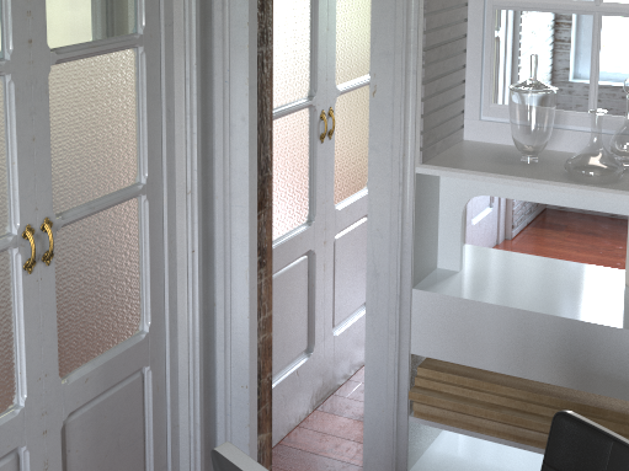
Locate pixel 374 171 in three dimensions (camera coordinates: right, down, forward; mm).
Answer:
(163, -174, 2959)

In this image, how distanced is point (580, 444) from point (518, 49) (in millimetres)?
1270

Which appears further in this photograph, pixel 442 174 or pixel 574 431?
pixel 442 174

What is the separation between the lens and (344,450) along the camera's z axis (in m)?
3.93

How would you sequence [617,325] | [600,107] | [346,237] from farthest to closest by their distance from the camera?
[346,237] > [600,107] > [617,325]

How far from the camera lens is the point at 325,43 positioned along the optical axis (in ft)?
12.6

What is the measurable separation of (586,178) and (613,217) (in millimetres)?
3997

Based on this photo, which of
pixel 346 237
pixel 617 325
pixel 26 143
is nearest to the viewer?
pixel 26 143

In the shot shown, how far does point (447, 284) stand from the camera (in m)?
3.05

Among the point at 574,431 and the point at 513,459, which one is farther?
the point at 513,459

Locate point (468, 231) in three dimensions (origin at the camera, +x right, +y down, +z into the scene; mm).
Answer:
(779, -22, 5583)

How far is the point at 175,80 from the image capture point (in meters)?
3.01

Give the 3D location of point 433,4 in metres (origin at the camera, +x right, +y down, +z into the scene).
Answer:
(0.31, -0.60, 2.81)

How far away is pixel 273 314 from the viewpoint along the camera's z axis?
3.82 metres

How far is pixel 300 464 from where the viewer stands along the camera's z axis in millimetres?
3840

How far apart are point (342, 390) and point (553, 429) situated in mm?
2181

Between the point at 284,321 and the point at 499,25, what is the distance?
1382mm

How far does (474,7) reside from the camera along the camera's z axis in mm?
3045

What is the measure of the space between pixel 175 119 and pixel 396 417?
103 centimetres

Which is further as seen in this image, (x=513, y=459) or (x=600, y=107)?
(x=513, y=459)

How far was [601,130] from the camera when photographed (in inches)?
108

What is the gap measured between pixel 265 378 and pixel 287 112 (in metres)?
0.87

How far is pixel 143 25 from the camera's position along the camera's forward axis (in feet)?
9.38
